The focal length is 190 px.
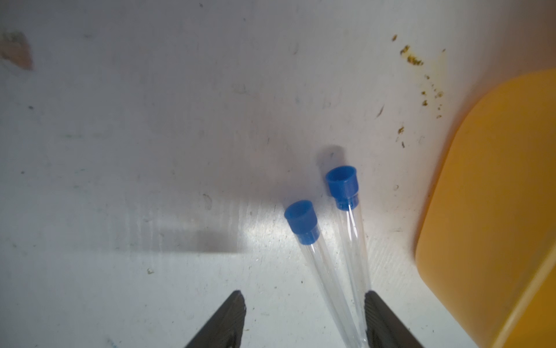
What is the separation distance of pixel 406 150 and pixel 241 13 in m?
0.109

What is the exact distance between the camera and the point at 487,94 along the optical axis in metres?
0.119

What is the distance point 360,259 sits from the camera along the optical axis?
14.2 cm

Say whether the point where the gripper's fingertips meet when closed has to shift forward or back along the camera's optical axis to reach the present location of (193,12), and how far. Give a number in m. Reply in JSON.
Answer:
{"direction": "back", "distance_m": 0.020}

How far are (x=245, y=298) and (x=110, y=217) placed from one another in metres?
0.087

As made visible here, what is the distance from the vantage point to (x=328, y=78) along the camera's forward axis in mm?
94

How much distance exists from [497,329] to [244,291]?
0.134m

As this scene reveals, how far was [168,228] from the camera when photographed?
3.97 inches

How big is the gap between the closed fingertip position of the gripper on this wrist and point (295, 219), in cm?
3.5

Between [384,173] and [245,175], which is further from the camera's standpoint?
[384,173]

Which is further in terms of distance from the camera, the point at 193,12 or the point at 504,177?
the point at 504,177

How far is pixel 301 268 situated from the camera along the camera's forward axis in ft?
0.431

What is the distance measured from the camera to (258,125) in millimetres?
94

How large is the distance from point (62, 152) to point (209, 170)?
0.184 ft

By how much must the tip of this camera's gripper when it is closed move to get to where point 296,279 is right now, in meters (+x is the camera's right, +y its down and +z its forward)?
(0.003, 0.011, 0.039)

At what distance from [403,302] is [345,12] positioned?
0.674ft

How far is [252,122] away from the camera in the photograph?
0.093 meters

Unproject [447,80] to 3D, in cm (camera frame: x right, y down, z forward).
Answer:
(8.7, -5.5, 11.0)

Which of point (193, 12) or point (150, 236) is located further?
point (150, 236)

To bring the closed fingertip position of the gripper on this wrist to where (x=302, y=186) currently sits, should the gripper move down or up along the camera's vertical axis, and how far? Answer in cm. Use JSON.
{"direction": "up", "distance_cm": 5.0}

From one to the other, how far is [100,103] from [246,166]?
61 millimetres

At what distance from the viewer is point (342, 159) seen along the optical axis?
0.364 feet

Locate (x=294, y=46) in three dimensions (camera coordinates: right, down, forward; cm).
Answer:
(0.1, -5.8, 8.6)

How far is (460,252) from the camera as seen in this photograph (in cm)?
11.5

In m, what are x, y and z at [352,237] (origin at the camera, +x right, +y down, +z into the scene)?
(0.041, 0.033, 0.132)
